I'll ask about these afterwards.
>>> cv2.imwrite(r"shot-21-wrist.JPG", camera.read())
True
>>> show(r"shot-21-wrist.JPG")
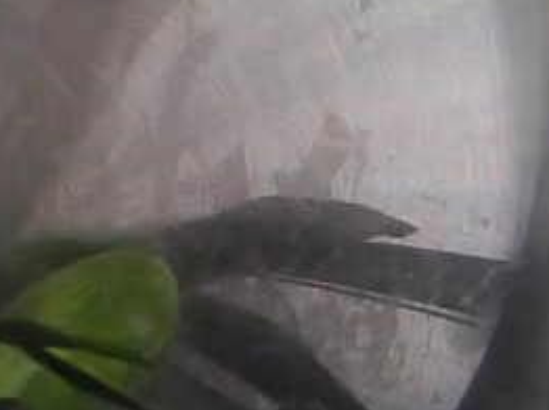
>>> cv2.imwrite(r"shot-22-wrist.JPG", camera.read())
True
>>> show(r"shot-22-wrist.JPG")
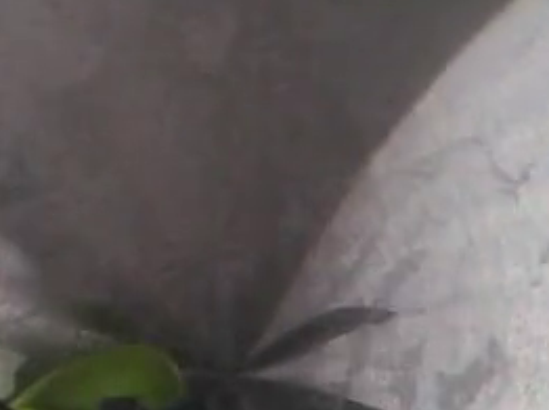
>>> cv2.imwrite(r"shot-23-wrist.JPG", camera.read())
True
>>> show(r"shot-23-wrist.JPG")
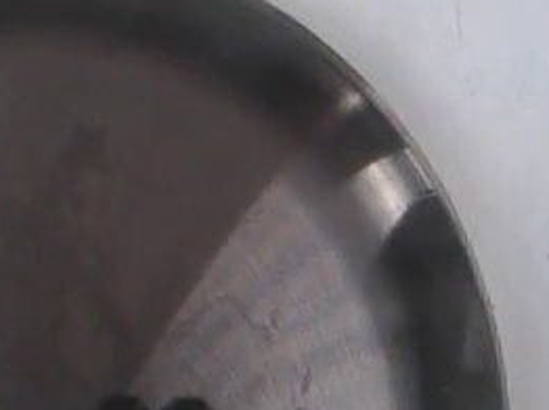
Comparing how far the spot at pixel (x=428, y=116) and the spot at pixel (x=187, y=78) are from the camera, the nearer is the spot at pixel (x=187, y=78).
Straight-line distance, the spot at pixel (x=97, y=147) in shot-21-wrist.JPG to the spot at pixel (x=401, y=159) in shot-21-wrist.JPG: 5.9 cm.
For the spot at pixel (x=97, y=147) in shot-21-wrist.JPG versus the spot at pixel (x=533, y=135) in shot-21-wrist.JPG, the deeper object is the spot at pixel (x=533, y=135) in shot-21-wrist.JPG.
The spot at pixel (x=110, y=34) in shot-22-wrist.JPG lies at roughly 17.4 cm from the camera.
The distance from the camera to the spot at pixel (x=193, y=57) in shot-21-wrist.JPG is 16.7 cm.
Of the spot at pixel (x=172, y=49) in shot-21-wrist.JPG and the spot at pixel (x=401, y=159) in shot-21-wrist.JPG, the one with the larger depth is the spot at pixel (x=401, y=159) in shot-21-wrist.JPG.
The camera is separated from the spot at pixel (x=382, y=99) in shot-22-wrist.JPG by 20.3 cm.
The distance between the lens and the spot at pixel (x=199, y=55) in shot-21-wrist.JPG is 16.8 cm.
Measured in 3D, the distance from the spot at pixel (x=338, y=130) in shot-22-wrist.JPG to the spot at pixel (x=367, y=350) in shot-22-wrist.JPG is 4.6 cm.
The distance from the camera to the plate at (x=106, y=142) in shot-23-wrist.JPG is 22.5 cm.
